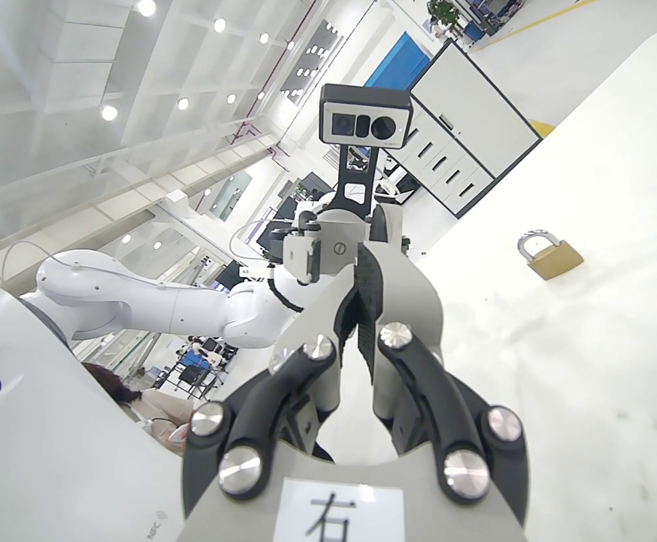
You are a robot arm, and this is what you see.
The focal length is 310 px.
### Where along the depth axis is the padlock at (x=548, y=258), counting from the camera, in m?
0.306 m.

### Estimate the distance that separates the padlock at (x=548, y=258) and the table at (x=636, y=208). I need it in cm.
9.3 cm.

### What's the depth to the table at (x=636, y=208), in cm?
27.0 cm.

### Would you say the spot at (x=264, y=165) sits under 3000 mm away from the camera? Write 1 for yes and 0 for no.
0

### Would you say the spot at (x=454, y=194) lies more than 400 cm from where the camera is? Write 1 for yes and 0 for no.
0

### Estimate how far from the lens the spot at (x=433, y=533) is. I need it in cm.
5.4 cm.

